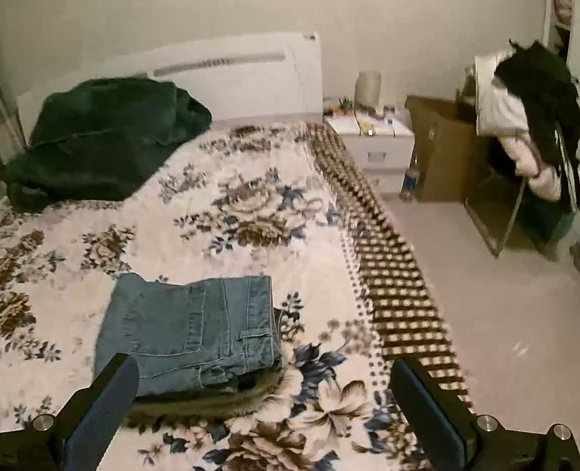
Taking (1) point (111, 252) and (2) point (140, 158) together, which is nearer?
(1) point (111, 252)

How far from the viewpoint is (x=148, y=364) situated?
359 millimetres

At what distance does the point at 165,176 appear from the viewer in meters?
1.012

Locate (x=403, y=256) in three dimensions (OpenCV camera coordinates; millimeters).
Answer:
(274, 45, 710)

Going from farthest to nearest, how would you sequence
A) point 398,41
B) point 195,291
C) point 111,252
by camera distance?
point 398,41
point 111,252
point 195,291

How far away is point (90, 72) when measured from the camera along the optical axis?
1159 millimetres

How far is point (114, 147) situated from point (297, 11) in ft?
3.620

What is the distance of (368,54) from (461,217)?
110.7cm

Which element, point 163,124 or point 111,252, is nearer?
point 111,252

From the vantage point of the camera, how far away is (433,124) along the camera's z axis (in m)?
1.489

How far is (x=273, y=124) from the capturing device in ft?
4.448

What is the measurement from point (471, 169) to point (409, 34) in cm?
86.8

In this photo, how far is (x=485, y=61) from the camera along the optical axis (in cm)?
118.4

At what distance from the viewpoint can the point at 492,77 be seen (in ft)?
3.815

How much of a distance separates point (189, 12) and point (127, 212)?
42.08 inches

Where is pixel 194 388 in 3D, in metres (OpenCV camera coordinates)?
(-0.119, 0.192, 0.341)

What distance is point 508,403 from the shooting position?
856 mm

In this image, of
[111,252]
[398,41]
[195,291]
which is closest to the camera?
[195,291]

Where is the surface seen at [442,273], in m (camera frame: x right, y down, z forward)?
(0.757, 0.168, 1.388)

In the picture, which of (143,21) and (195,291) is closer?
(195,291)

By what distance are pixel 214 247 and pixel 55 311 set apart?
43.6 centimetres

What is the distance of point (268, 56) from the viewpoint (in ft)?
4.385

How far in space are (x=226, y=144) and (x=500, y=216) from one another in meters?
1.695
